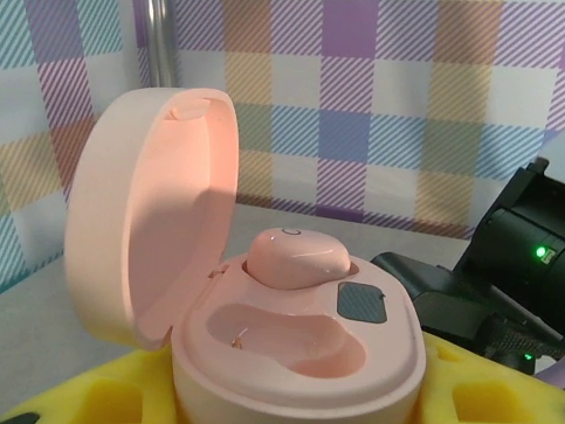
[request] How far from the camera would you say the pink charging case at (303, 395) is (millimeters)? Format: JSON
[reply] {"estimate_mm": 56}
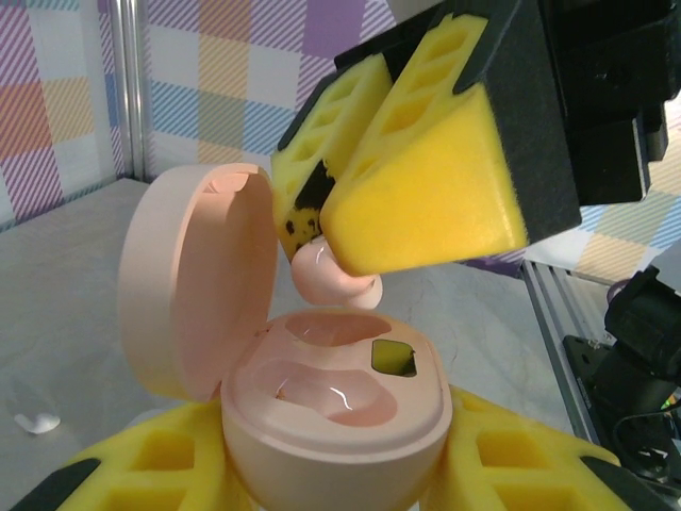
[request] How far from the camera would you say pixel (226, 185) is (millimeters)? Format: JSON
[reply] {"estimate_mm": 73}
